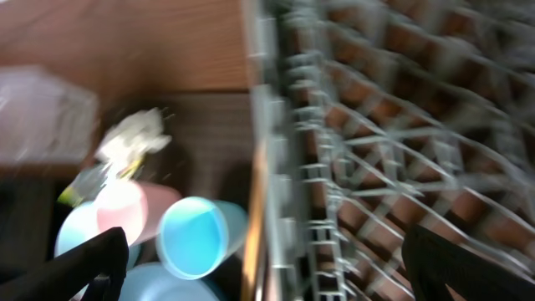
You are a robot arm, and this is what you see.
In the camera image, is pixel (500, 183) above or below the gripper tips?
above
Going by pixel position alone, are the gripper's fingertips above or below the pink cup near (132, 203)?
below
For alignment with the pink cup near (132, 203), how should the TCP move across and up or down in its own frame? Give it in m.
0.152 meters to the left, 0.113 meters down
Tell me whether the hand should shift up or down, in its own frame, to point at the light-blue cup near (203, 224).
down
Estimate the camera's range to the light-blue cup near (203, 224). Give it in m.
about 0.325 meters
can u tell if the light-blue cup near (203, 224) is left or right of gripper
left
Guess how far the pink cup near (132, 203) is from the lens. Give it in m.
about 0.308 meters
